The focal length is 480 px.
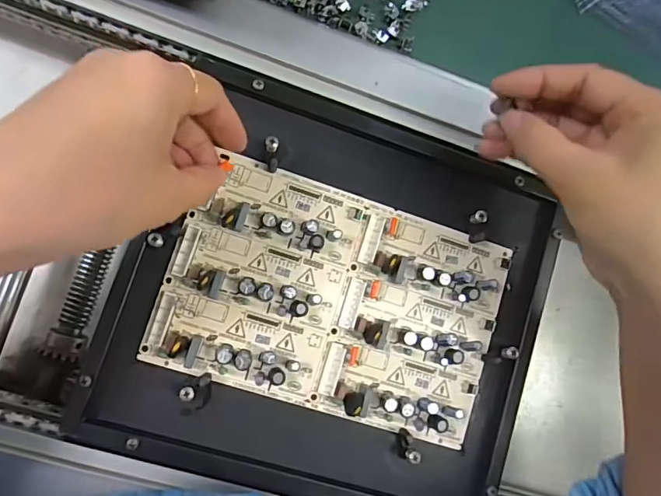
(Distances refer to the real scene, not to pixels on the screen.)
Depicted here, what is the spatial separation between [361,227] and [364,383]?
9.9cm

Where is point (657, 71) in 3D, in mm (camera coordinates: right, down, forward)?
(237, -128, 348)

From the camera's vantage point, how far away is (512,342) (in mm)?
313

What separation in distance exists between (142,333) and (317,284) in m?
0.11

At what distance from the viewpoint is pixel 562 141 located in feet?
0.75

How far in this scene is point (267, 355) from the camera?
11.24 inches

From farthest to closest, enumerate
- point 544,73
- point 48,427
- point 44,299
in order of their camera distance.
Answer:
point 44,299 > point 48,427 > point 544,73

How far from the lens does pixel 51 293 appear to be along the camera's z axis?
37.8 cm

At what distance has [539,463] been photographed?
438 millimetres

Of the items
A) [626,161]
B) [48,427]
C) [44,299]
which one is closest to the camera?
[626,161]

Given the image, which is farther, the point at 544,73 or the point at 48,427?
the point at 48,427

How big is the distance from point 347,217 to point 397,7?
14.2 cm

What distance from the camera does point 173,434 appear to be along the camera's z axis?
0.28m

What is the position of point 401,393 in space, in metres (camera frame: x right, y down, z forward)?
(0.045, 0.093, 0.306)

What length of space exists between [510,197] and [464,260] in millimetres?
54

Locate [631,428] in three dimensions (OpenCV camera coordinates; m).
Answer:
(0.165, 0.099, 0.263)

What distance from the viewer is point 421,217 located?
1.041ft

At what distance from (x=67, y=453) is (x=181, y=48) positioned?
251mm

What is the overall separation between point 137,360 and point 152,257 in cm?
6.1

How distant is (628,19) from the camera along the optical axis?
0.33m

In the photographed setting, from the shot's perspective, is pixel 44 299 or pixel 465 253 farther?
pixel 44 299

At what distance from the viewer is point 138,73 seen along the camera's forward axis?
0.19 meters

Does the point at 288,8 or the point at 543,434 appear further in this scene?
the point at 543,434
